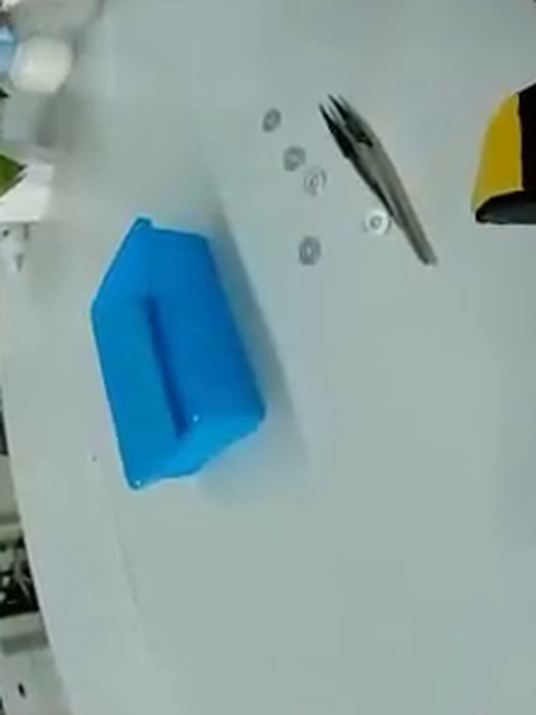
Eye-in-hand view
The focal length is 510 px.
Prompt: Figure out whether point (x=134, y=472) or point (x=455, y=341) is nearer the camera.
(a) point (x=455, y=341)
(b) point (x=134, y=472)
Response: (a) point (x=455, y=341)

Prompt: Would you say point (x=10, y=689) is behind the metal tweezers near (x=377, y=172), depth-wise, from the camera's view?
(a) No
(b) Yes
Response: (b) Yes

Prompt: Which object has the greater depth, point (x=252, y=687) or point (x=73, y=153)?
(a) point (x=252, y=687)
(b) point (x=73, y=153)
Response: (b) point (x=73, y=153)

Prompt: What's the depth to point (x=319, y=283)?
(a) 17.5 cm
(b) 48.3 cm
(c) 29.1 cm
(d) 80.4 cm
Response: (c) 29.1 cm

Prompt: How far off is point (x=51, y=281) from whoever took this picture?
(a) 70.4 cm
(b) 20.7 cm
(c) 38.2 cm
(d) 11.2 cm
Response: (a) 70.4 cm

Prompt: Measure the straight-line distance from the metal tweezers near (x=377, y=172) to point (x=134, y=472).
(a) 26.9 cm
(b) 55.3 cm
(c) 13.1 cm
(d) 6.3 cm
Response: (a) 26.9 cm

